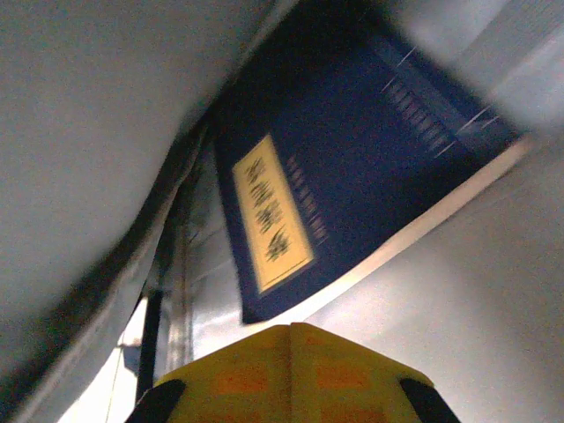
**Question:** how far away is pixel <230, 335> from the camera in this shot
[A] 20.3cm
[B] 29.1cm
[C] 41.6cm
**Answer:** A

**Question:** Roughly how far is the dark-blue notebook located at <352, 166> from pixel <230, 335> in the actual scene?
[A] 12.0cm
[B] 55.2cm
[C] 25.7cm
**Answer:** A

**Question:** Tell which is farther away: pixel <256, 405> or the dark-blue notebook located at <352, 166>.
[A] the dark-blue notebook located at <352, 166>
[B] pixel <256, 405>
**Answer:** A

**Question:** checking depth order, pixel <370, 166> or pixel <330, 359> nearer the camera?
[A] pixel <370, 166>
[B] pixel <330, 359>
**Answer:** B

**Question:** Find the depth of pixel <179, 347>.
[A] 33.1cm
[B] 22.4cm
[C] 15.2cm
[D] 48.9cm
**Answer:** B

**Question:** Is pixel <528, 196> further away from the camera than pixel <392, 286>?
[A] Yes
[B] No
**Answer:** B

